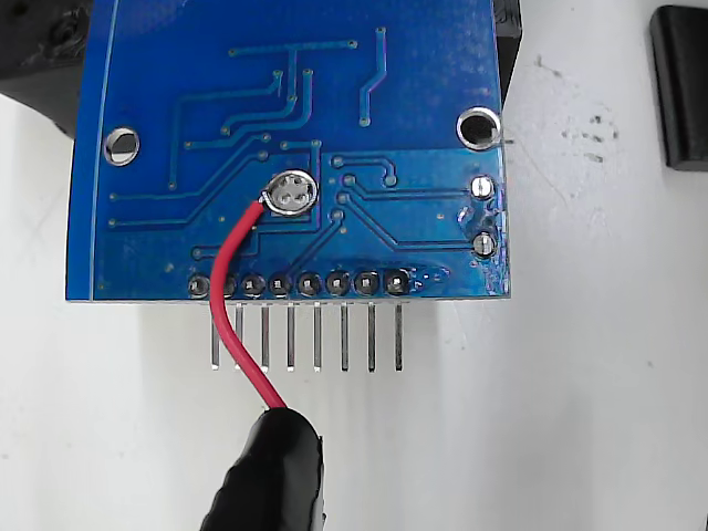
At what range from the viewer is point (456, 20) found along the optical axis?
5.71 inches

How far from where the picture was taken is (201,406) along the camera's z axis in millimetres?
219

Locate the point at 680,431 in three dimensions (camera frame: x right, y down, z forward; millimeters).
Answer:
(91, 49, 205)

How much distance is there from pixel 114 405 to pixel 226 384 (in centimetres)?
3.8

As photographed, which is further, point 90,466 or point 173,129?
point 90,466

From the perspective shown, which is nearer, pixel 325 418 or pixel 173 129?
pixel 173 129

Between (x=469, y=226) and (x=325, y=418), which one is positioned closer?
(x=469, y=226)

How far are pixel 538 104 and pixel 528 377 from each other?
0.08 m

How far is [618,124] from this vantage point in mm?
217

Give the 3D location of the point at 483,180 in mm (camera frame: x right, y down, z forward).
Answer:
(20, -16, 141)

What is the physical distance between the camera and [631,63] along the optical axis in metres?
0.22

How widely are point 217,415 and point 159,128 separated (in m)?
0.10

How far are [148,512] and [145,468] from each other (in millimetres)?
15

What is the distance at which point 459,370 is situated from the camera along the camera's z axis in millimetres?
213

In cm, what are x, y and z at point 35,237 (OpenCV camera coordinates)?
(-11.2, -1.0, 23.0)

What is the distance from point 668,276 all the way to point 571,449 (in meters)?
0.06

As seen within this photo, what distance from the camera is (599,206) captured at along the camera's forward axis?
0.21 m

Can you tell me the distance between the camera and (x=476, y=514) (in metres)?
0.21

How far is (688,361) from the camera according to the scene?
0.21 meters

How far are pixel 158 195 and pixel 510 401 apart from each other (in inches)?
4.60

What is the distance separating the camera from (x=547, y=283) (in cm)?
21.4
